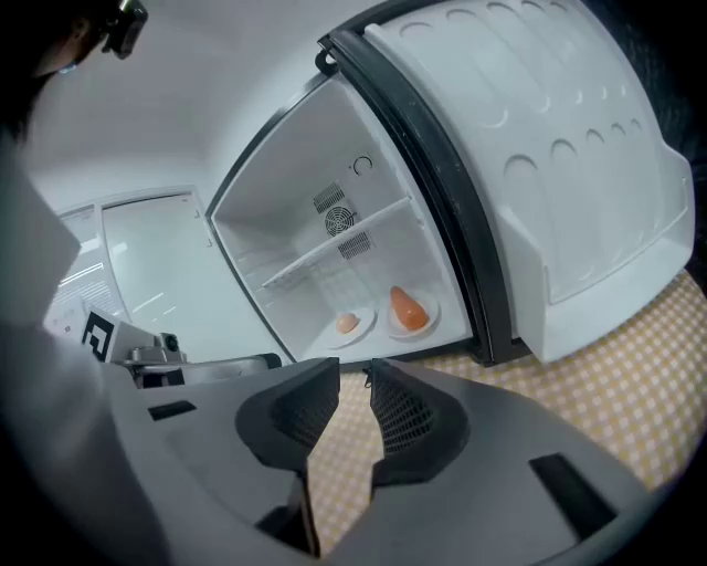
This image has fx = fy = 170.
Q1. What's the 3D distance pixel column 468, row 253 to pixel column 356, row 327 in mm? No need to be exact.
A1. 312

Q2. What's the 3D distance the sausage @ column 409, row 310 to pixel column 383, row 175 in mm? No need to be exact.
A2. 304

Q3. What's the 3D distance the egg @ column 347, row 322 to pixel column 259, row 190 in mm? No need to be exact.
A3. 366

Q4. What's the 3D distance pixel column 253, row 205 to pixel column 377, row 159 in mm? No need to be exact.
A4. 310

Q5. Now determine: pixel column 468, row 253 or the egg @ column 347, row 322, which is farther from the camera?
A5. egg @ column 347, row 322

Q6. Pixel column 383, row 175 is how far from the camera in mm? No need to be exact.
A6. 349

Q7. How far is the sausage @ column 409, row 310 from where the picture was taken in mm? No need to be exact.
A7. 275

